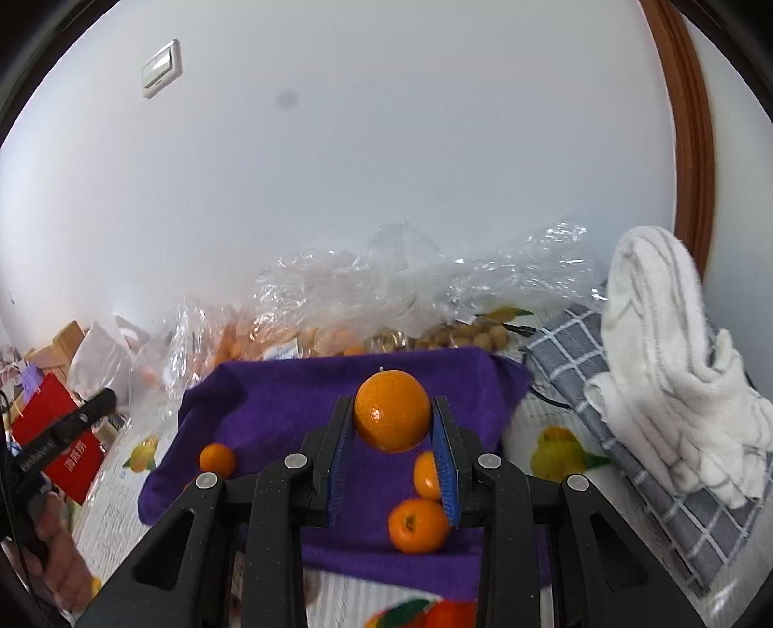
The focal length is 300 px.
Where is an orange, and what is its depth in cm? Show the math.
Location: (393, 413)
Edges: (353, 411), (431, 411)
Size in the image = 431 − 353 = 78 px
Physical size ≈ 2.9 cm
Distance = focal length × physical size ÷ size in the image = 300 × 2.9 ÷ 78 = 11.2 cm
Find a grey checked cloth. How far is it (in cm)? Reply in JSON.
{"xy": [575, 351], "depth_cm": 25.1}
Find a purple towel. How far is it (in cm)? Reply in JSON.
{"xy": [259, 408], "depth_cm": 31.9}
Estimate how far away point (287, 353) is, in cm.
34.9
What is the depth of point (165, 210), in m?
0.358
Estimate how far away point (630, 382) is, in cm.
18.6
